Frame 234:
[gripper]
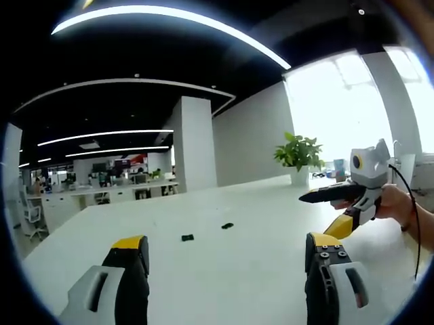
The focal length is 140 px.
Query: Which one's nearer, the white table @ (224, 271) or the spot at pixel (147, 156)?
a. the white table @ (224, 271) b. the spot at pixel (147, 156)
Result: a.
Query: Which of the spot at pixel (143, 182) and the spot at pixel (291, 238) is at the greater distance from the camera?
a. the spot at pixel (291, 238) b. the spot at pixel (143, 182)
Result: b.
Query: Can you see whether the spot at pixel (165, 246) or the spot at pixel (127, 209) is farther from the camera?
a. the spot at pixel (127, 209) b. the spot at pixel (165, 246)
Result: a.
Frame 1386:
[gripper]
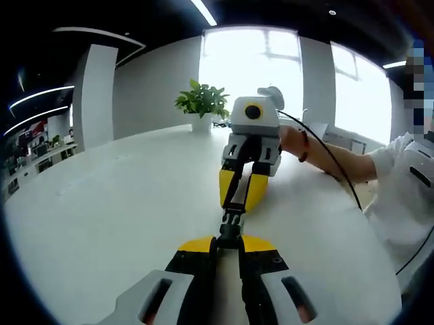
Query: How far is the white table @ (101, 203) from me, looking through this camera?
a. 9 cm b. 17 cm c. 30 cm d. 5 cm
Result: b.
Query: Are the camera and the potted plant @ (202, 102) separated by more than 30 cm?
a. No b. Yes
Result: b.
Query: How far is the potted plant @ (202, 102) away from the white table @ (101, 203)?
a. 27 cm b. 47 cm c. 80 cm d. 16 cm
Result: c.
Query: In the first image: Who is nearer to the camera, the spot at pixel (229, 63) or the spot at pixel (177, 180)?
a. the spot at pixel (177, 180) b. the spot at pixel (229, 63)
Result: b.
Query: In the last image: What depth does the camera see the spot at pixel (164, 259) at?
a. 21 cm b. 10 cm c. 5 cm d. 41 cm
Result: b.
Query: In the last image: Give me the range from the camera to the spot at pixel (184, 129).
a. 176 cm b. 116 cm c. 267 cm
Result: b.
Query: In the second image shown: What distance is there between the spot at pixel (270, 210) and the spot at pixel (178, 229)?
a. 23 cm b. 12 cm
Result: b.
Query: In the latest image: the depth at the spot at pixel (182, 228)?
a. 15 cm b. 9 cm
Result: a.
